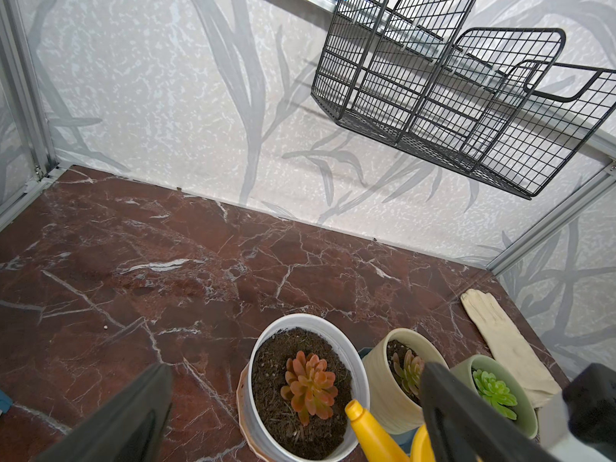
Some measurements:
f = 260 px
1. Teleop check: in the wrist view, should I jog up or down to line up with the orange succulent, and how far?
0.166 metres down.
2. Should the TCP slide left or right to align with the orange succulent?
Right.
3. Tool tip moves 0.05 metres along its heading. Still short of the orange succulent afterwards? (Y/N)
Y.
